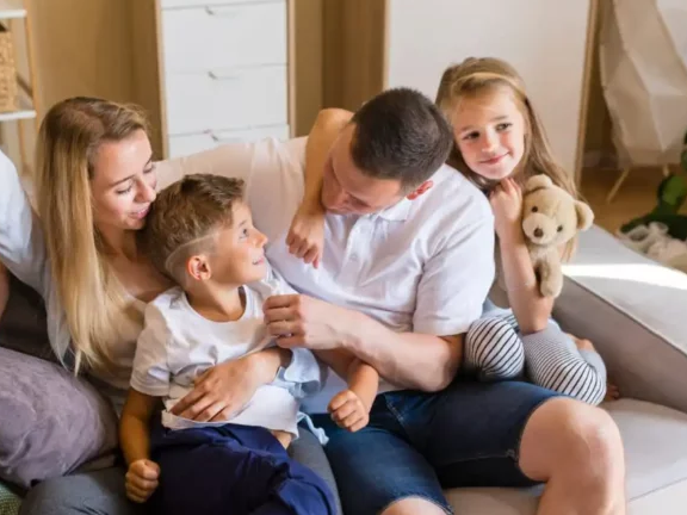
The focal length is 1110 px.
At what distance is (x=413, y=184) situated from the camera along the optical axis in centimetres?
162

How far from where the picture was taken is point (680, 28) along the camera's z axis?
368cm

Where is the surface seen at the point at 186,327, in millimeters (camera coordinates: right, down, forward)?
(-229, 102, 1604)

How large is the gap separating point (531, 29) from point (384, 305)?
6.79ft

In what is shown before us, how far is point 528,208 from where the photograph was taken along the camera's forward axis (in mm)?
1852

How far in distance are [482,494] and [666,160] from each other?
97.8 inches

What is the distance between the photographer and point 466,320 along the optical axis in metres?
1.75

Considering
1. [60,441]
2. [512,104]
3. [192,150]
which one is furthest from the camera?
[192,150]

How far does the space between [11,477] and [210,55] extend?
1.96m

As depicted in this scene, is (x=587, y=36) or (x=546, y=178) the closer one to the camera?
(x=546, y=178)

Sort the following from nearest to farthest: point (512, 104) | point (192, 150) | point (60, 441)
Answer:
point (60, 441) → point (512, 104) → point (192, 150)

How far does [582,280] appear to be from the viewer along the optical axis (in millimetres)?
2051

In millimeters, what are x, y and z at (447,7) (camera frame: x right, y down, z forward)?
(318, -766, 3464)

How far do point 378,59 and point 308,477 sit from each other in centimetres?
221

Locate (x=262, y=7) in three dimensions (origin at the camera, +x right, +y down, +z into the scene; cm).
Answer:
(-24, -73, 324)

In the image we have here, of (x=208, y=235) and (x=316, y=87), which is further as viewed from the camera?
(x=316, y=87)

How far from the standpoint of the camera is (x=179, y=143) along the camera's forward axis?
10.8 ft

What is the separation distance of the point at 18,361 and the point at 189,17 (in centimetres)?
179

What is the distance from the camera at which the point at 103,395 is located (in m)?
1.66

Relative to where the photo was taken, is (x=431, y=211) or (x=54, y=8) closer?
(x=431, y=211)

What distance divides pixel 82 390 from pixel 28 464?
162 mm

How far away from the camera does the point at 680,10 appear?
3672 mm

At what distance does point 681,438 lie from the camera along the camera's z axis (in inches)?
67.5
